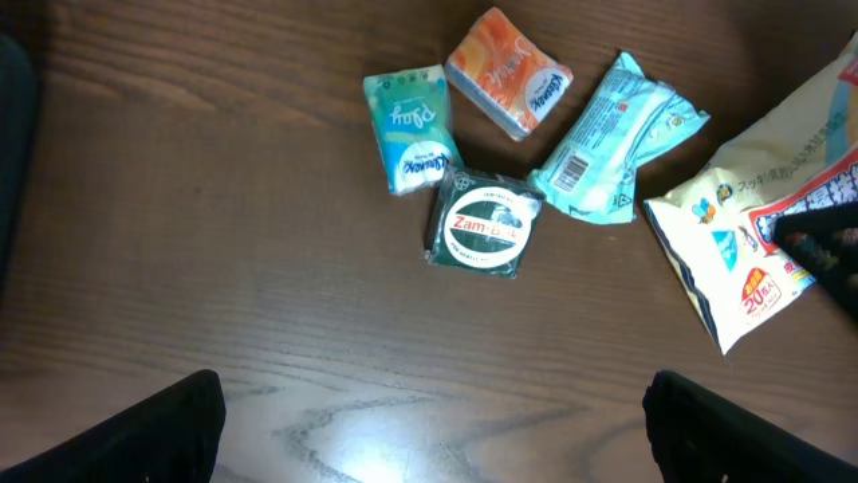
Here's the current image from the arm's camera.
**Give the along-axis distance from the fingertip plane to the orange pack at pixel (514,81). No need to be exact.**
230 millimeters

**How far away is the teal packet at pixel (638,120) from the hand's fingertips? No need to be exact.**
265 millimeters

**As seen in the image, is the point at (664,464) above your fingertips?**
no

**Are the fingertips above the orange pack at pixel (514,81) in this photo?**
no

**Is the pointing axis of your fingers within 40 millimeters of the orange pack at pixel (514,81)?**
no

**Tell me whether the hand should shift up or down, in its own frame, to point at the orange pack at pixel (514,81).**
up

